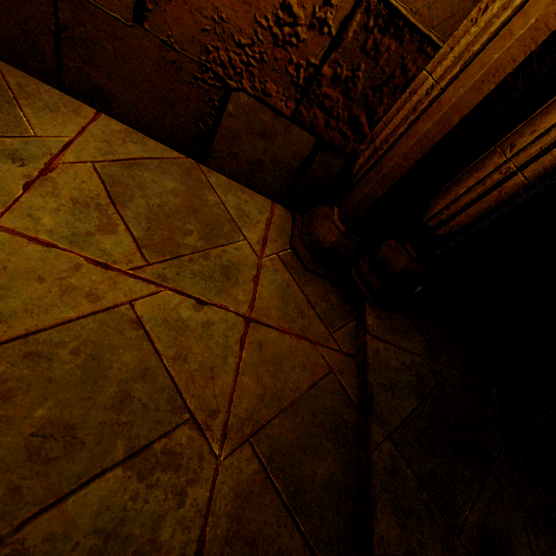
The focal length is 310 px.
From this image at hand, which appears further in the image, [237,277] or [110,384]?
[237,277]

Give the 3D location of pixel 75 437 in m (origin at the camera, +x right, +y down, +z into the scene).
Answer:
(-0.70, 0.55, 1.07)

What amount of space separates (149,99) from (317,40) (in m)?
0.94

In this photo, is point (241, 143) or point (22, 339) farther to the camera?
point (241, 143)

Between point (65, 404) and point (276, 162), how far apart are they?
1.61 meters

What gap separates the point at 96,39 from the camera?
1555 mm

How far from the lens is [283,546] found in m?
1.20

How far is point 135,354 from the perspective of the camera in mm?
1293

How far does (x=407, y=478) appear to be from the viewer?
1492mm

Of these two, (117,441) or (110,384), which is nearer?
(117,441)

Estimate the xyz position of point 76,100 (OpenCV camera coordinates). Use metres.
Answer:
(-1.14, -1.00, 1.81)

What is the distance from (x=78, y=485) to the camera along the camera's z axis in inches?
40.0

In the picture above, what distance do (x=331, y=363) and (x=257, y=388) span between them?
0.49m

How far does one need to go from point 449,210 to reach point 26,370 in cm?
198

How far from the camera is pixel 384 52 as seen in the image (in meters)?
1.43

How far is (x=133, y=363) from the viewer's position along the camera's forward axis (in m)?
1.27

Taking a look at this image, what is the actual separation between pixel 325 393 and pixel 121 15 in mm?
2047

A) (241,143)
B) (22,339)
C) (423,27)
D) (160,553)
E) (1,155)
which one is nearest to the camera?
(160,553)

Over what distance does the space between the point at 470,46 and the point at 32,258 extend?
2010 millimetres

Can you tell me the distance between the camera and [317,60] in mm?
1489

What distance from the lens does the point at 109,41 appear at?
1.55 meters

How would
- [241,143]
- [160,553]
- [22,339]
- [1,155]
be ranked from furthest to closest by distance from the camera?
1. [241,143]
2. [1,155]
3. [22,339]
4. [160,553]

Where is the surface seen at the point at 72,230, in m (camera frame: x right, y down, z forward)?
(-0.93, -0.21, 1.43)
